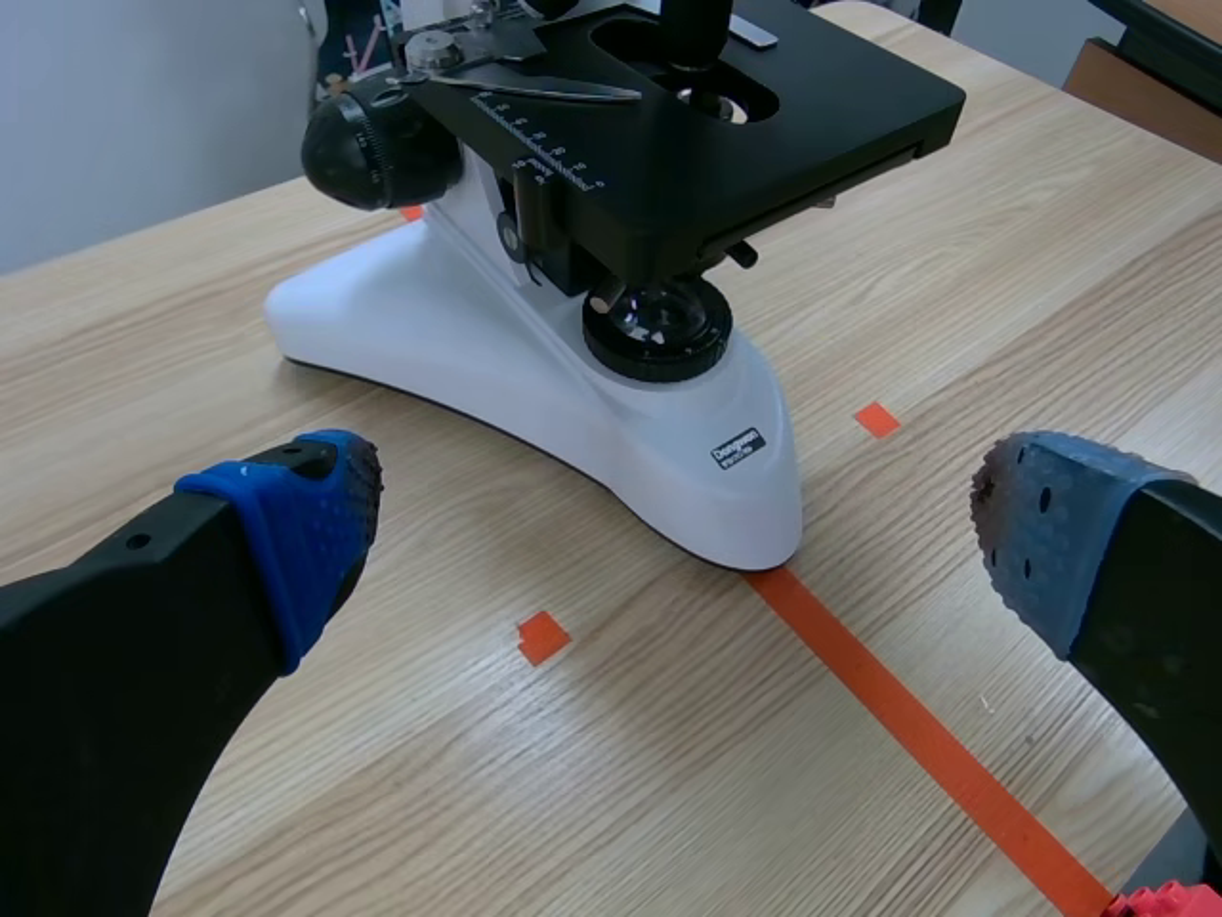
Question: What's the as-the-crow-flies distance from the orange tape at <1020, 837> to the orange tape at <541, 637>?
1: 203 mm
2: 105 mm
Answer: 1

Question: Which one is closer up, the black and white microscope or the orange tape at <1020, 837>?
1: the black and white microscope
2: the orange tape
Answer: 1

